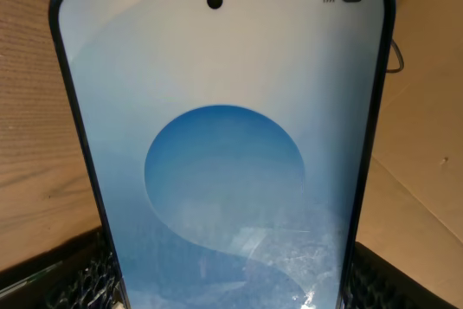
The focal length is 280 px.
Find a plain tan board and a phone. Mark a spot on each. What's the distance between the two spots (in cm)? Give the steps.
Plain tan board: at (401, 232), depth ≈ 76.4 cm
Phone: at (225, 89), depth ≈ 6.9 cm
Gap in the image plane ≈ 51.8 cm
Depth gap = 76.4 − 6.9 = 69.5 cm
Straight-line distance = √(gap in the image plane² + depth gap²) = √(51.8² + 69.5²) = 86.7 cm
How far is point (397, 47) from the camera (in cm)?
71.7
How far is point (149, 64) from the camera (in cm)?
6.7
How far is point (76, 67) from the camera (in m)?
0.067
